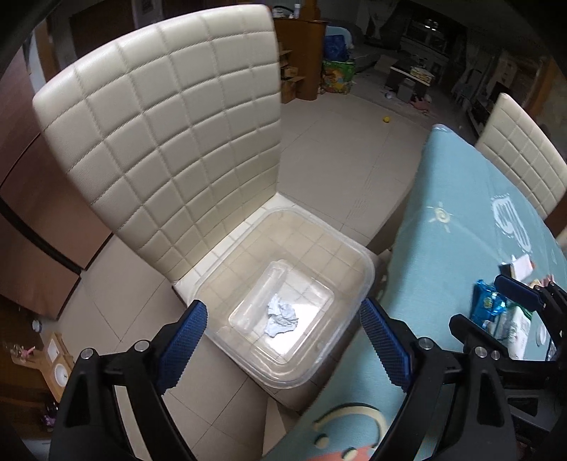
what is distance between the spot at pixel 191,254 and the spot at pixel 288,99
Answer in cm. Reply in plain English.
Measured in 3D, the distance from the spot at pixel 191,254 to the spot at pixel 288,99 is 190.1 centimetres.
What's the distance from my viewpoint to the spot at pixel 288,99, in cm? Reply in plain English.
Seen from the camera, the spot at pixel 288,99 lies at a depth of 175.2 centimetres.
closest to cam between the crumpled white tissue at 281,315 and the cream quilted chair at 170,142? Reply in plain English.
Looking at the crumpled white tissue at 281,315 and the cream quilted chair at 170,142, what sits nearer the lens is the cream quilted chair.
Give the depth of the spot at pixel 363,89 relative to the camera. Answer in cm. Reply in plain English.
The spot at pixel 363,89 appears at a camera distance of 215.9 centimetres.
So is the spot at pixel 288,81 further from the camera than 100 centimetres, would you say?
yep
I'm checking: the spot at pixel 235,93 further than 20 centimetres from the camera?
yep
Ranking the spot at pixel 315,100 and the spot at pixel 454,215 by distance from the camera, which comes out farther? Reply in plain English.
Of the spot at pixel 315,100 and the spot at pixel 454,215, the one sitting further away is the spot at pixel 315,100.
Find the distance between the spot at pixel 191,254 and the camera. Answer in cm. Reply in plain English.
Relative to the camera, the spot at pixel 191,254 sits at a depth of 46.6 centimetres.
